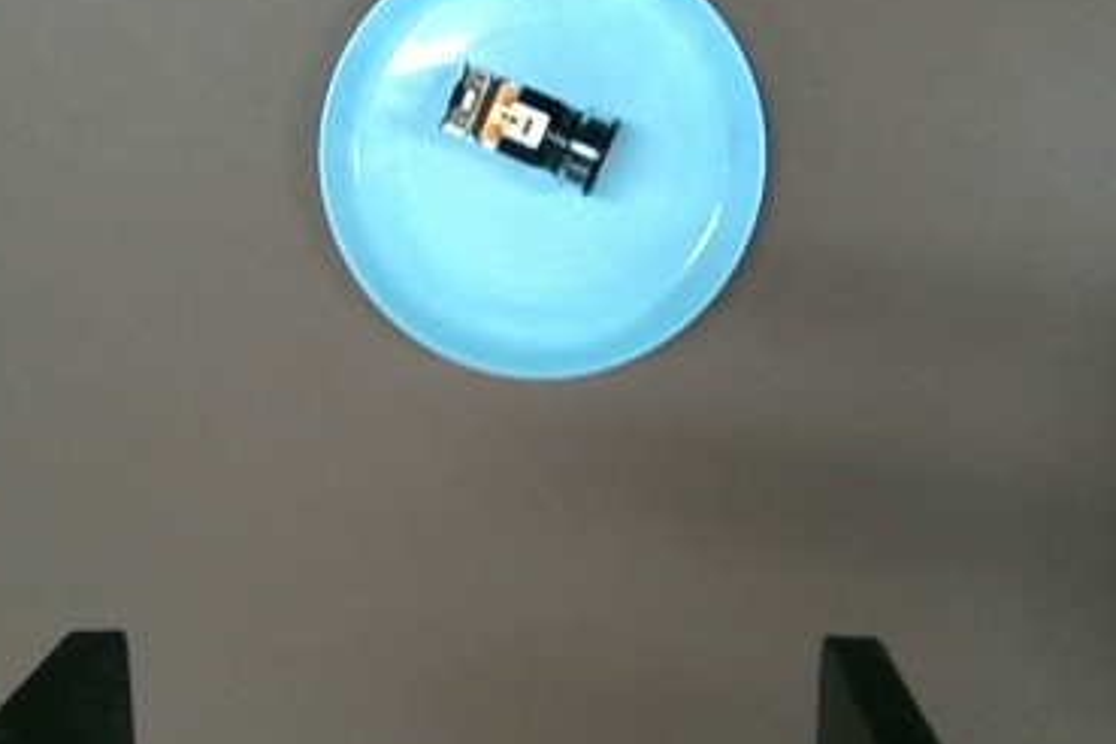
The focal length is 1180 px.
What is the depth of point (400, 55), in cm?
49.3
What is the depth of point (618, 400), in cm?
51.6
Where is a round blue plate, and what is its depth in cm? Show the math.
Position in the image: (545, 282)
Edges: (319, 155), (766, 155)
Size in pixels = 766 − 319 = 447 px
True size ≈ 18.7 cm
Depth = focal length × true size ÷ size in pixels = 1180 × 18.7 ÷ 447 = 49.4 cm
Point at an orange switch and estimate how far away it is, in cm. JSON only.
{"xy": [533, 128], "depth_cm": 47.1}
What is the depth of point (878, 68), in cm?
49.8
